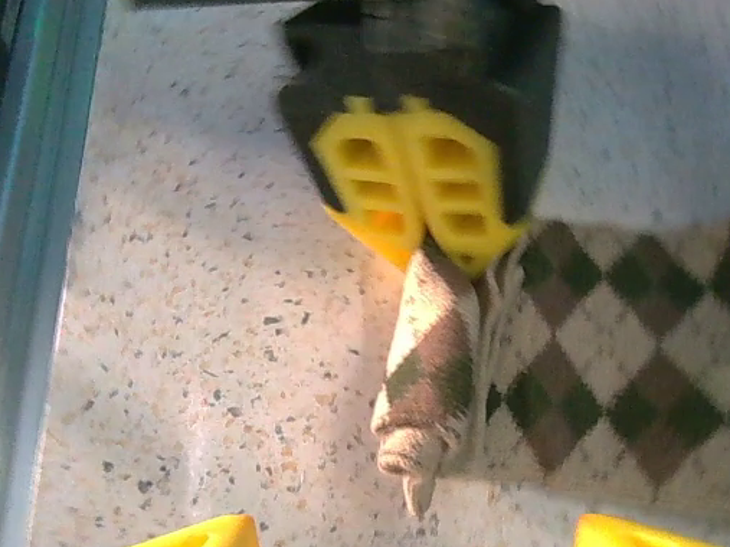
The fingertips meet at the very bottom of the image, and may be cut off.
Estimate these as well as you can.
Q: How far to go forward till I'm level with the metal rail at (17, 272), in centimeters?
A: about 10.6 cm
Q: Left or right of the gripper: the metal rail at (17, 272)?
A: left
